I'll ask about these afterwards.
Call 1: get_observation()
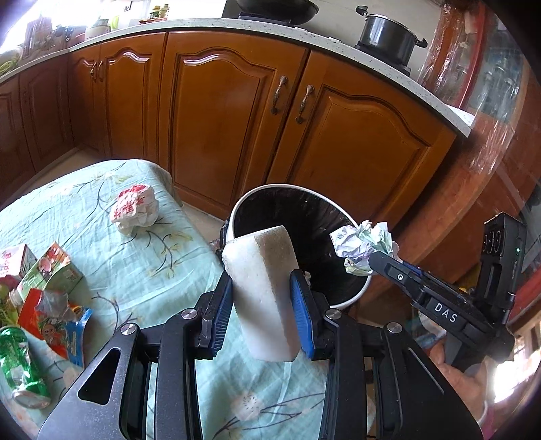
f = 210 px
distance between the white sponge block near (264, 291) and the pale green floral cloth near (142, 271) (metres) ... 0.16
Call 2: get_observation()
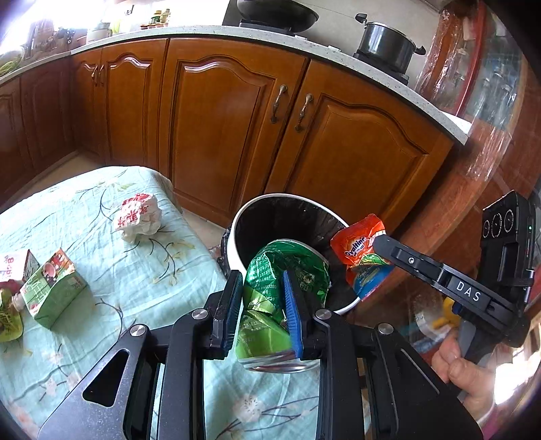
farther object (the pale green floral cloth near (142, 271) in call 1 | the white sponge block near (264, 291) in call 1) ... pale green floral cloth
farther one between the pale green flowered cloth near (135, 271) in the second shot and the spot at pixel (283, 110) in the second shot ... spot at pixel (283, 110) in the second shot
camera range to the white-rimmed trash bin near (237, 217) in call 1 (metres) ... 0.25
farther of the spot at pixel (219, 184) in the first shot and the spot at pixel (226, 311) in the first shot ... spot at pixel (219, 184) in the first shot
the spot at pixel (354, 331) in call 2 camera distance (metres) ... 0.07
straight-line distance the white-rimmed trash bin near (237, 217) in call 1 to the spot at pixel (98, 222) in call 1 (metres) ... 0.19
